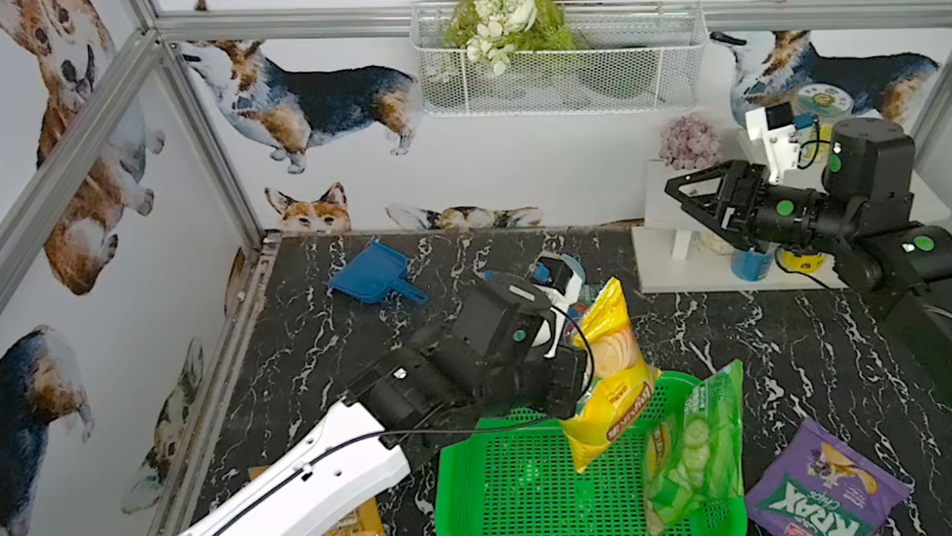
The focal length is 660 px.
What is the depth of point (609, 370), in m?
0.72
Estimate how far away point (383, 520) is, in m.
0.89
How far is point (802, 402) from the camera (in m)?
1.00
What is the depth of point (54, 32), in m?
0.77
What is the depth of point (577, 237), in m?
1.23
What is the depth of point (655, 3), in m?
0.95
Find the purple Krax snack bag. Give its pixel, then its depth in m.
(827, 500), 0.872 m
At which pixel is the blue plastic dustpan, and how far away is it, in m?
(379, 272), 1.197 m
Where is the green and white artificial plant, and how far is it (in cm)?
(510, 11), 79.2 cm
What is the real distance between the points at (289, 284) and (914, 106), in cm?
111.4
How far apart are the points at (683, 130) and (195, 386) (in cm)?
88.2
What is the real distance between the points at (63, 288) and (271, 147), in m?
0.45
